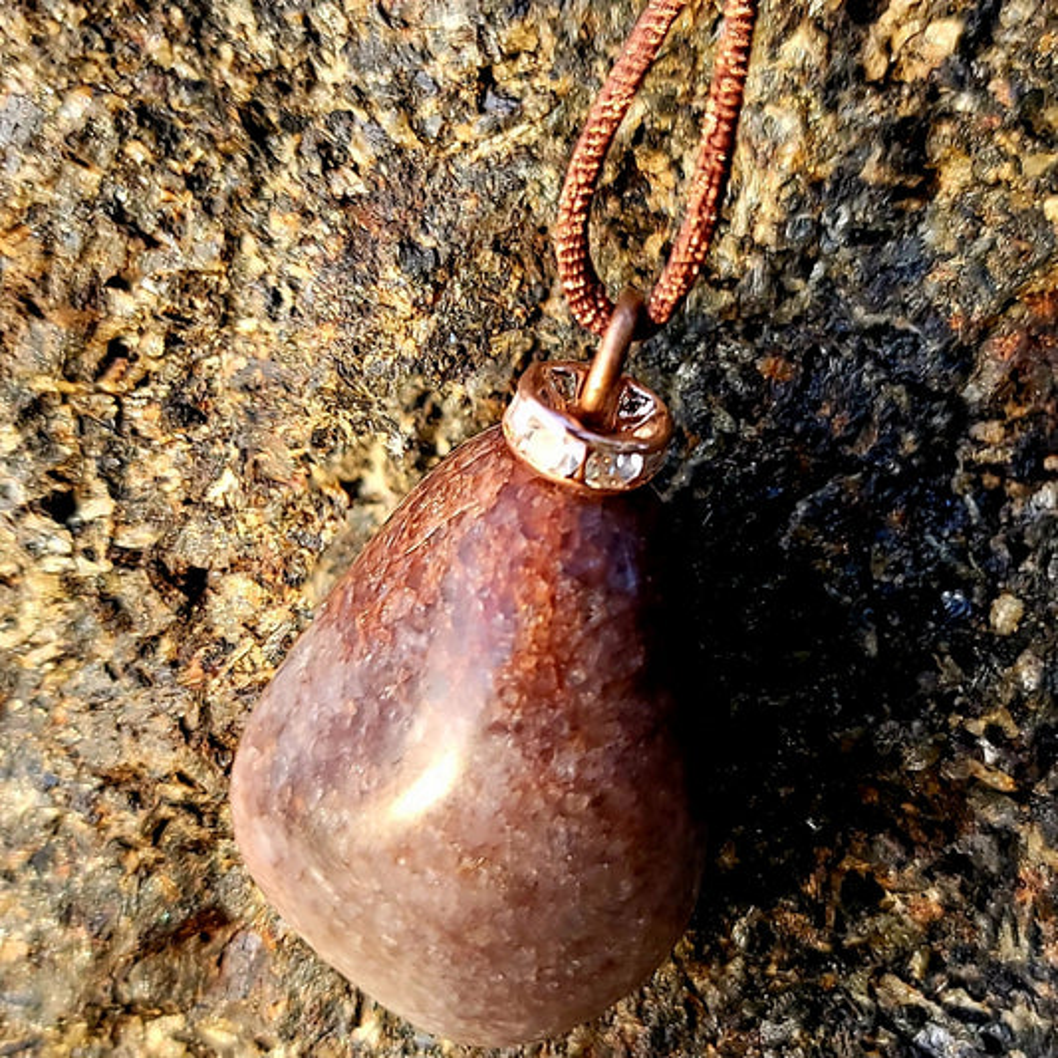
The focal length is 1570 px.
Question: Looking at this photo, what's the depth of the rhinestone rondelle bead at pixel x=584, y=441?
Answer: 7.0 centimeters

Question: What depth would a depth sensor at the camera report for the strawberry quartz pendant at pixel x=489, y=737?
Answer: 7.2 centimeters

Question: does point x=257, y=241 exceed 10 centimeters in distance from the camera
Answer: no

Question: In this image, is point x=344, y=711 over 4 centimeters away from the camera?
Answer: yes

